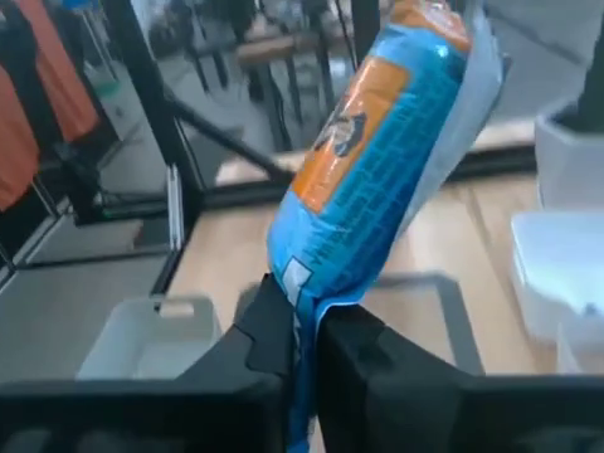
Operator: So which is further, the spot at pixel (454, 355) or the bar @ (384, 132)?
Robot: My answer is the spot at pixel (454, 355).
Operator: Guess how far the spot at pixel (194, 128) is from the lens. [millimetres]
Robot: Maybe 739 millimetres.
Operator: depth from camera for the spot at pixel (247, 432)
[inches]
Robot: 1.4 inches.
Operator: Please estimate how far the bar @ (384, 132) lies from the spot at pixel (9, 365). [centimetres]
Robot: About 238.4 centimetres.
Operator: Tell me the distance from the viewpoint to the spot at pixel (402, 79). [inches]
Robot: 3.3 inches.
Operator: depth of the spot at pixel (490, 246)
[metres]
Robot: About 0.595 metres from the camera.
